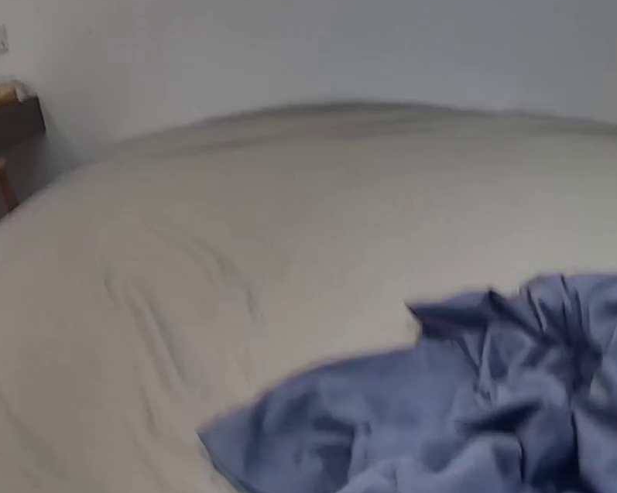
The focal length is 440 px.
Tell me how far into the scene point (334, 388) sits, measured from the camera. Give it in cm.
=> around 27.9 cm
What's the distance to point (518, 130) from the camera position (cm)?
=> around 98.9 cm
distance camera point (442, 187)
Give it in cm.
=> around 65.2 cm
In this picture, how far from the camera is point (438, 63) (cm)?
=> around 119.3 cm
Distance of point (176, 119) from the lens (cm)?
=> around 136.9 cm
